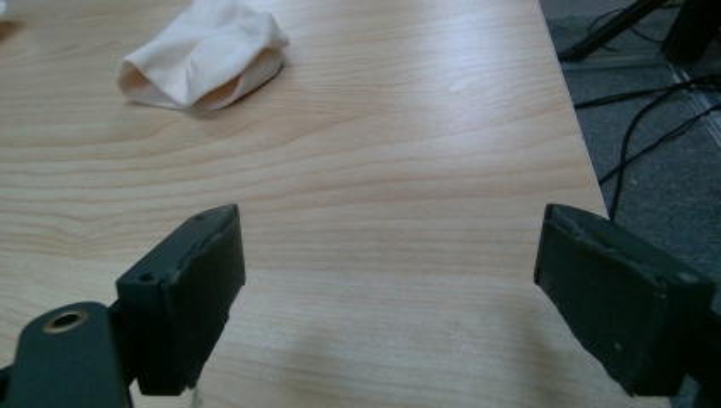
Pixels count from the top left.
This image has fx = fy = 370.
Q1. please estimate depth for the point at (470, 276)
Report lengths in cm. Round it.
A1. 12cm

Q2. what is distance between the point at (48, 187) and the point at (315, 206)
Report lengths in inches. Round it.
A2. 6in

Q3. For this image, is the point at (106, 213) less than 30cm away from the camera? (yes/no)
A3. yes

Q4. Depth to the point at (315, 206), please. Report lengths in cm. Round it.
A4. 15cm

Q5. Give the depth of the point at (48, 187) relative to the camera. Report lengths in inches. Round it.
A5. 7in

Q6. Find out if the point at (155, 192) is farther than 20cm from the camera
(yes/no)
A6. no

